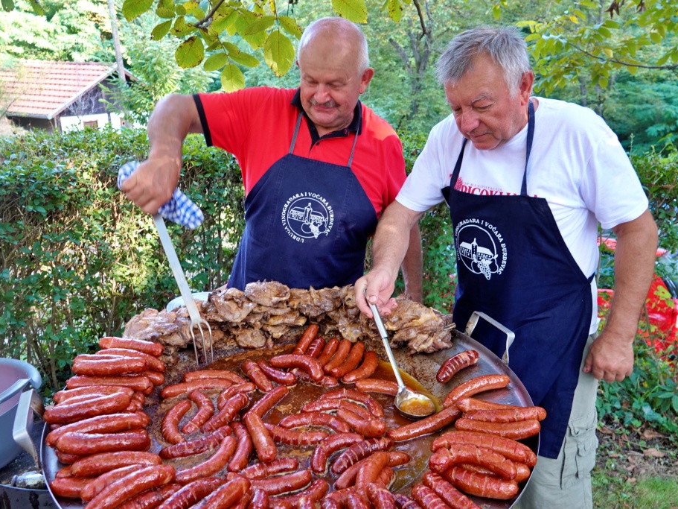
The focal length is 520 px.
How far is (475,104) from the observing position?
10.2 ft

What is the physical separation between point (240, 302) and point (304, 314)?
44cm

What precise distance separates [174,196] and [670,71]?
25.1 m

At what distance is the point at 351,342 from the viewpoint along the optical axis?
3490mm

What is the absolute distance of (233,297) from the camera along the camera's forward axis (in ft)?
11.3

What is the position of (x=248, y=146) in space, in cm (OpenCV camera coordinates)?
(-71, -85, 412)

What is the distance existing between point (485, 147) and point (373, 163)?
1.03 m

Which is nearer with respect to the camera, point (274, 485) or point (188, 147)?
point (274, 485)

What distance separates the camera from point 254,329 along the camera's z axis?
11.3ft

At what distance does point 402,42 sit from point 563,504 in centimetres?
2094

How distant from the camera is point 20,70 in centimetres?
2445

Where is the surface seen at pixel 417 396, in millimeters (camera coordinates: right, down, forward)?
(439, 787, 2893)

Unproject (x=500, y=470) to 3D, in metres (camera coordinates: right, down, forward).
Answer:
(0.72, 0.96, 2.32)

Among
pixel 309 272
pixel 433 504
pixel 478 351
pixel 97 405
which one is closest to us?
pixel 433 504

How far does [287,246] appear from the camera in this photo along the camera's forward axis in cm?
396

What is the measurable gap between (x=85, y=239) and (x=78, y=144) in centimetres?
136

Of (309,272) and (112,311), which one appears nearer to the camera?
(309,272)

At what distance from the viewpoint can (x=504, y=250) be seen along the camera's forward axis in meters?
3.33

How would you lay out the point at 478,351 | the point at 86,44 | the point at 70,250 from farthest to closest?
the point at 86,44
the point at 70,250
the point at 478,351

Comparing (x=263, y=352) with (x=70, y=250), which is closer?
(x=263, y=352)

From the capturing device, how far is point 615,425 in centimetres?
632

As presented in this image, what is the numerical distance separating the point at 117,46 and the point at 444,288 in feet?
88.5

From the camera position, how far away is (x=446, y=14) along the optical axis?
20.5 metres
